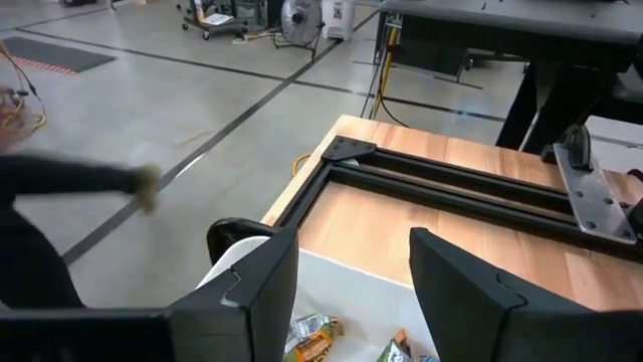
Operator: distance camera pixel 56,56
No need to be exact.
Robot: About 3.0 metres
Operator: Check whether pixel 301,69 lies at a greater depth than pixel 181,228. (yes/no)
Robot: Yes
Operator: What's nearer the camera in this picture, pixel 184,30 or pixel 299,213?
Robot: Pixel 299,213
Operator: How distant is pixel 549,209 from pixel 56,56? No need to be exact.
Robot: About 4.0 metres
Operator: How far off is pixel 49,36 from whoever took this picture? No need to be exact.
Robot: About 3.4 metres
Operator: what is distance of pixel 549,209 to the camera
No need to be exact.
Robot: About 0.4 metres
